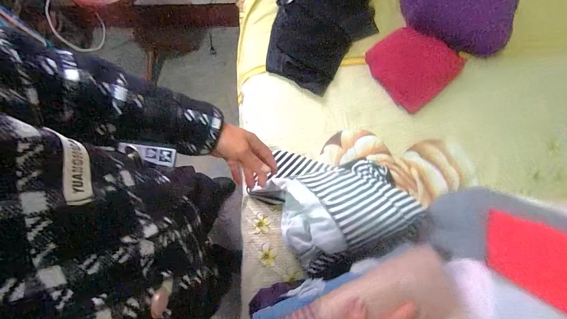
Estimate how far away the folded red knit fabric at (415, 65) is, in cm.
65.8
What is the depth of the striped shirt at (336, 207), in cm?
54.9
